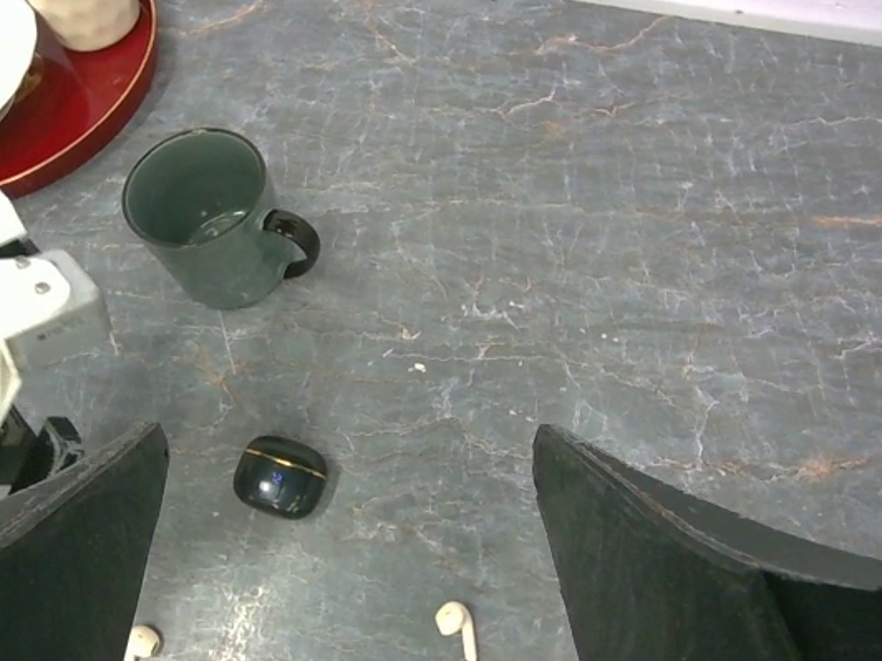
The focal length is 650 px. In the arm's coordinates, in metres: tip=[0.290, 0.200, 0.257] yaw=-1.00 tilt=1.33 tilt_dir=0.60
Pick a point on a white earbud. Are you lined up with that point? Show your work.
White earbud: at (453, 618)
Going straight down, the gripper lands at: (416, 577)
Error right in the image ~ 0.019 m
Error up in the image ~ -0.023 m
Image right, in the arm's axes = (cos(yaw), sin(yaw)) = (cos(-1.00), sin(-1.00)) = (0.540, -0.841)
Image up, in the arm's axes = (-sin(yaw), cos(yaw)) = (0.841, 0.540)
Move = error right * image right + error up * image up = 0.019 * (0.540, -0.841) + (-0.023) * (0.841, 0.540) = (-0.009, -0.028) m
Goal = tip + move = (0.290, 0.200) + (-0.009, -0.028) = (0.281, 0.172) m
Length of the move = sqrt((-0.009)**2 + (-0.028)**2) = 0.029 m
Lined up (within 0.02 m)? 0.029 >= 0.02, so no
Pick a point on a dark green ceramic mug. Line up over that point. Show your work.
Dark green ceramic mug: at (199, 192)
Going straight down, the gripper lands at: (416, 577)
Error right in the image ~ -0.131 m
Error up in the image ~ 0.246 m
Image right, in the arm's axes = (cos(yaw), sin(yaw)) = (cos(-1.00), sin(-1.00)) = (0.540, -0.841)
Image up, in the arm's axes = (-sin(yaw), cos(yaw)) = (0.841, 0.540)
Move = error right * image right + error up * image up = -0.131 * (0.540, -0.841) + 0.246 * (0.841, 0.540) = (0.136, 0.243) m
Goal = tip + move = (0.290, 0.200) + (0.136, 0.243) = (0.426, 0.443) m
Length of the move = sqrt(0.136**2 + 0.243**2) = 0.278 m
Lined up to begin with (within 0.02 m)? 0.278 >= 0.02, so no
